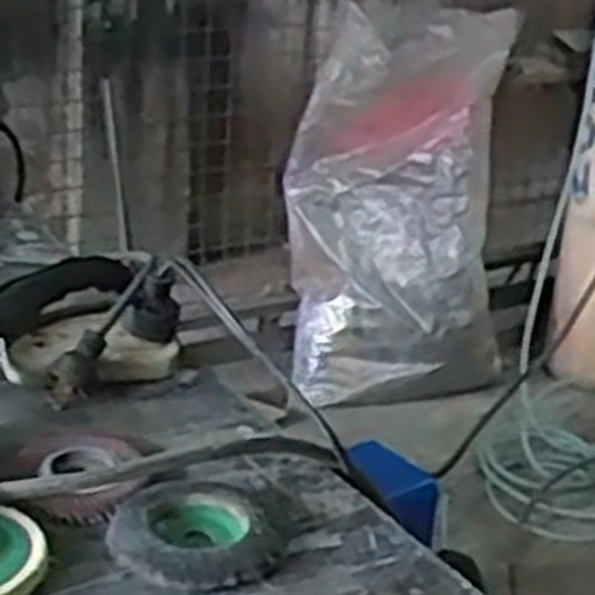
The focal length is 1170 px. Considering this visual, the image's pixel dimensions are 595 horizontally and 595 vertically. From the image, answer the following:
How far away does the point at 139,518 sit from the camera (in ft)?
2.02

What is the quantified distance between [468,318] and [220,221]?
0.60 m

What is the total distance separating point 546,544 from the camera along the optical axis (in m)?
1.96

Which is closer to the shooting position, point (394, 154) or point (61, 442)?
point (61, 442)

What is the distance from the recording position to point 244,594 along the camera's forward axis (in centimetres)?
57.9

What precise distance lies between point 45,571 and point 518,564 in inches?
55.85

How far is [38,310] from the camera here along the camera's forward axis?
81.2 centimetres

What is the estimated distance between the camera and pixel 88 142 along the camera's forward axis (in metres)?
2.37

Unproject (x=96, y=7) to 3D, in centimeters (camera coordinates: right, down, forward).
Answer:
(-46.3, -66.4, 273.3)

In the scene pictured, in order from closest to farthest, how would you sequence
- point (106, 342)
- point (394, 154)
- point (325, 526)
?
1. point (325, 526)
2. point (106, 342)
3. point (394, 154)

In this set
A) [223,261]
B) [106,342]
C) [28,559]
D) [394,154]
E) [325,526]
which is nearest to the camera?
[28,559]

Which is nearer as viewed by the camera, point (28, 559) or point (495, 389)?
point (28, 559)

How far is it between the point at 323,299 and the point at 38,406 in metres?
1.72

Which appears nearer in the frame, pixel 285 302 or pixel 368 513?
pixel 368 513

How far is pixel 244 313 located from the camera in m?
2.51

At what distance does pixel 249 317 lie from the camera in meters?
2.51

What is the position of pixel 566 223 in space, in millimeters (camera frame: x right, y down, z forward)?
(525, -142, 2387)

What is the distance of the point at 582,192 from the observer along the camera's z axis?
2375 mm

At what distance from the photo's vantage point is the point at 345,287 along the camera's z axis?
243.5 centimetres

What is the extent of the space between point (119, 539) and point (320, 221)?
5.863 feet

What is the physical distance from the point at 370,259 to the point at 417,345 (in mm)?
214

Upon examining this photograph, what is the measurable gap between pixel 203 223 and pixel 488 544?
103.5 centimetres

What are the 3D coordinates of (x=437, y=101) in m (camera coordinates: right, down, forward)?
(0.268, -0.376, 2.350)
